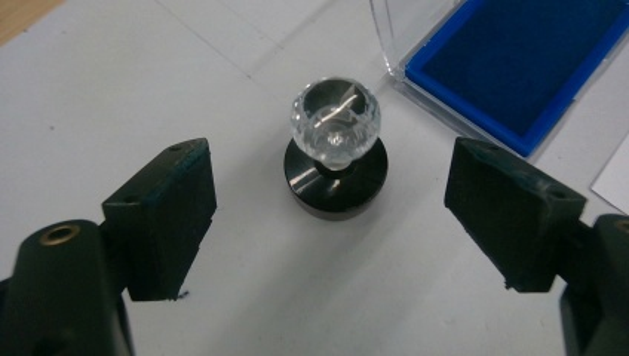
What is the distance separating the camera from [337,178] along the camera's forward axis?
16.3 centimetres

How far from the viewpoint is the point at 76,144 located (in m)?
0.201

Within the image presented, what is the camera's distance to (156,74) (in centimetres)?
21.6

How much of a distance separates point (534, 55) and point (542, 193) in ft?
0.519

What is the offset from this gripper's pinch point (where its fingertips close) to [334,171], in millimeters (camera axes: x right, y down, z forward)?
(5, 1, 51)

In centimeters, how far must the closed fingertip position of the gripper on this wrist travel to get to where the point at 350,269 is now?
8.1

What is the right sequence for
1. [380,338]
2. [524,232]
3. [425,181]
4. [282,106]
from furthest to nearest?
[282,106]
[425,181]
[380,338]
[524,232]

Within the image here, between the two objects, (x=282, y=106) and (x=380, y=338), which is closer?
(x=380, y=338)

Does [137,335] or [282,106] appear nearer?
[137,335]

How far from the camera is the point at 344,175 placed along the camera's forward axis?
0.163 m

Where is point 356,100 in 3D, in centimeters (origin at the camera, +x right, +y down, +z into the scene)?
(1.7, -3.1, 12.9)

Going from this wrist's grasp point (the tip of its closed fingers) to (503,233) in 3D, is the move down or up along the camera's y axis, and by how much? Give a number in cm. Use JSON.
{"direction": "down", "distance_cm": 1.9}

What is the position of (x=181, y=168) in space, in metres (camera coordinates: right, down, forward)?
(-0.035, -0.003, 0.083)

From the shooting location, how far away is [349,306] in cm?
16.2

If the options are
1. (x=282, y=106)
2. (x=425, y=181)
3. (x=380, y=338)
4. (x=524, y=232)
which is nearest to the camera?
(x=524, y=232)

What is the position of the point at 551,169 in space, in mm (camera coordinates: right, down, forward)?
(133, -5, 180)

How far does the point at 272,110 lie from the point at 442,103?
4.00 inches

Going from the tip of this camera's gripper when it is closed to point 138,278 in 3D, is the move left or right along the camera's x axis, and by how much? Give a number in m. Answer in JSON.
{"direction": "left", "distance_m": 0.045}

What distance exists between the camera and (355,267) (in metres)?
0.168

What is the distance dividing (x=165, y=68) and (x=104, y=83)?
42mm

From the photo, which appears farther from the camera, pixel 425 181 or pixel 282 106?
pixel 282 106

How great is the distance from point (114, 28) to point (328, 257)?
22.2 centimetres

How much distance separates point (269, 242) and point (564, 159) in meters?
0.173

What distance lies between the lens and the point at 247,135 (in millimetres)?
197

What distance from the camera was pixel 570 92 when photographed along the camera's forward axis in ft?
0.583

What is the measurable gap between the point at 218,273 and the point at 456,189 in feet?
0.415

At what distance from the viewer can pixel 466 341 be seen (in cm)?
15.5
